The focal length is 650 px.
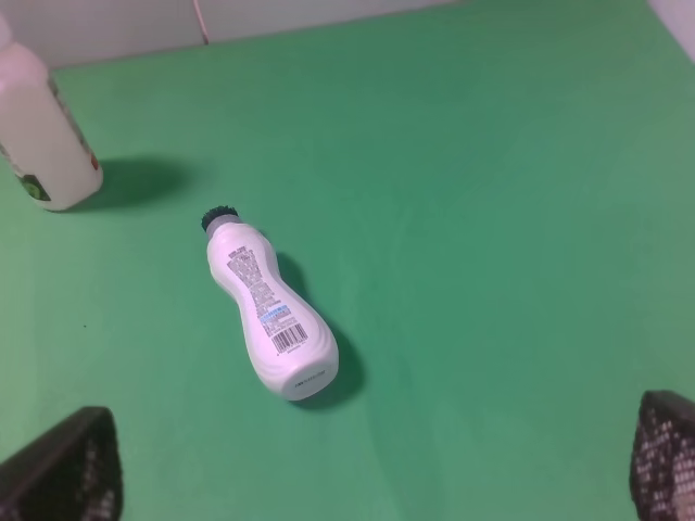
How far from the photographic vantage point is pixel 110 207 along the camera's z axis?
50.2 cm

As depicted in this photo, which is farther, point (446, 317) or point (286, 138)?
point (286, 138)

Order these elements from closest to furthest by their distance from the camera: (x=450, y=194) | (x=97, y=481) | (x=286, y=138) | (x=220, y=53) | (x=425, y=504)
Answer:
(x=97, y=481)
(x=425, y=504)
(x=450, y=194)
(x=286, y=138)
(x=220, y=53)

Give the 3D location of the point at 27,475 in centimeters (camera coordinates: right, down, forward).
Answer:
(-4.0, 2.7, 8.4)

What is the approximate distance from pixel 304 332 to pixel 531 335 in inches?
5.38

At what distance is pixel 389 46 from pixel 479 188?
20.4cm

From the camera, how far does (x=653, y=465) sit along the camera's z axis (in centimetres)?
10.4

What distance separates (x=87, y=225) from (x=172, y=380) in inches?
6.35

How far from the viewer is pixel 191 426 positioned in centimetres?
37.8

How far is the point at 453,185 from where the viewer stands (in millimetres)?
482

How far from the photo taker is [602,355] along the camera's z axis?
0.380 metres

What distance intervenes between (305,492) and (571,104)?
0.366 metres

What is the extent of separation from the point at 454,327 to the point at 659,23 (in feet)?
1.232

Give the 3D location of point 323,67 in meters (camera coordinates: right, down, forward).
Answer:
(-0.020, -0.179, 0.596)

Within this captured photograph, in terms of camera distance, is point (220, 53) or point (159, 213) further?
point (220, 53)

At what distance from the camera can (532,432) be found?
0.355m

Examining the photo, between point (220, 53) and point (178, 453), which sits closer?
point (178, 453)

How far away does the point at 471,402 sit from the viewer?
0.370m

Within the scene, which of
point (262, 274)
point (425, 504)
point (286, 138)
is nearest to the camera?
point (425, 504)

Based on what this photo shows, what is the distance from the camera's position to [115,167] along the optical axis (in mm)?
531

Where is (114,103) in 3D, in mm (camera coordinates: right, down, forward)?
(-204, -143, 585)

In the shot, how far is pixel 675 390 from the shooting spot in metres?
0.362

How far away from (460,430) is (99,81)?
0.460 meters
